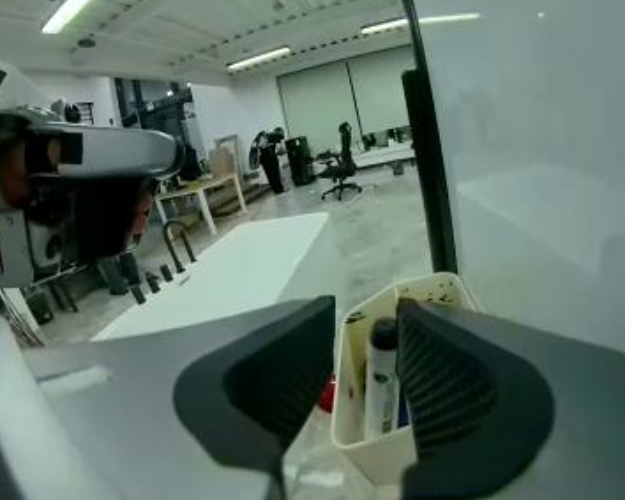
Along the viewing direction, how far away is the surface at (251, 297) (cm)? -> 116.0 cm
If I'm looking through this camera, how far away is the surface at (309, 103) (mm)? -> 3987 mm
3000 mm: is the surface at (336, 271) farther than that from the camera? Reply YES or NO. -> NO
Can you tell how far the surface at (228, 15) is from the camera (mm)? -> 2637 mm
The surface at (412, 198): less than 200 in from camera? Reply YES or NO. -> YES
